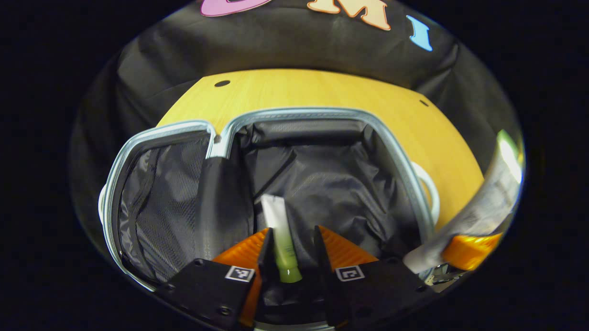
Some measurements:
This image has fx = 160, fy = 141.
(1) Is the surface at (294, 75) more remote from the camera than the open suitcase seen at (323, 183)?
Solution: yes
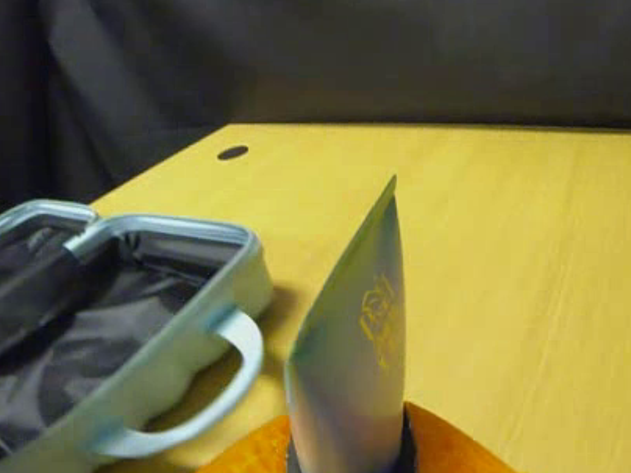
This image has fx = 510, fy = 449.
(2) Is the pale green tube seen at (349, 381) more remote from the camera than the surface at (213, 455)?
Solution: no
